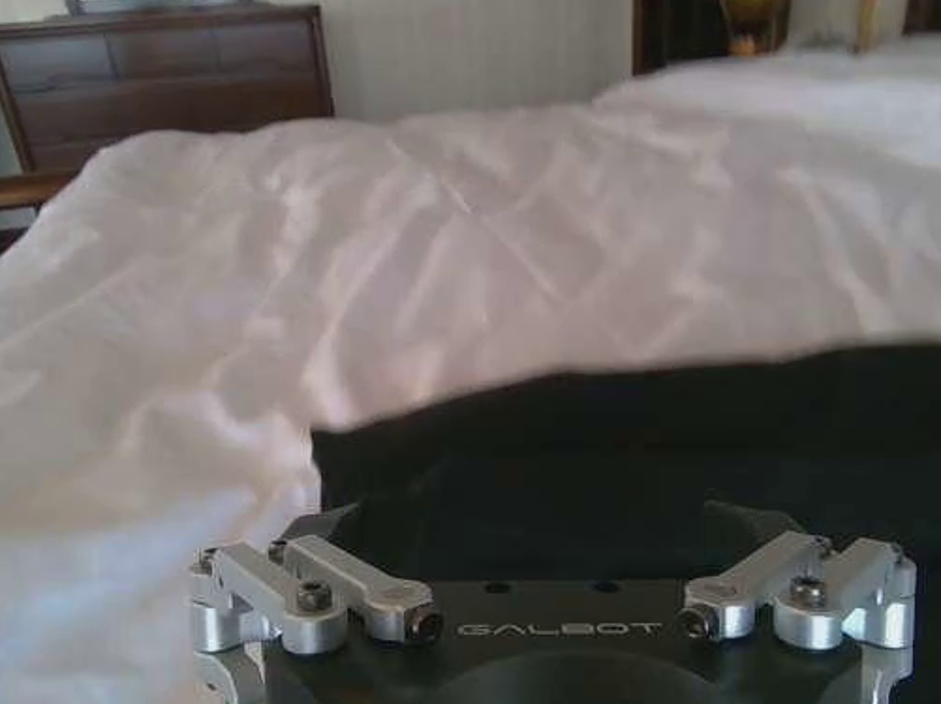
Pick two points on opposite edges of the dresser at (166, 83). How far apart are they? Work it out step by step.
Real size ~ 114.6 cm
Edge pixels: (0, 101), (325, 66)
Size in the image = sqrt((325 - 0)**2 + (101 - 66)**2) = 327 px
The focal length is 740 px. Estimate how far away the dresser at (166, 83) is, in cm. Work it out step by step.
Depth = focal length * real size / size in the image = 740 * 114.6 / 327 = 259.3 cm
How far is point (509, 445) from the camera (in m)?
0.32
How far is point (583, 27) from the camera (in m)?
3.64
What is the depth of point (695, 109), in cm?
141.6
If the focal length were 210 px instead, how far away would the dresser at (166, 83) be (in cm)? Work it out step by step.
Depth = focal length * real size / size in the image = 210 * 114.6 / 327 = 73.6 cm
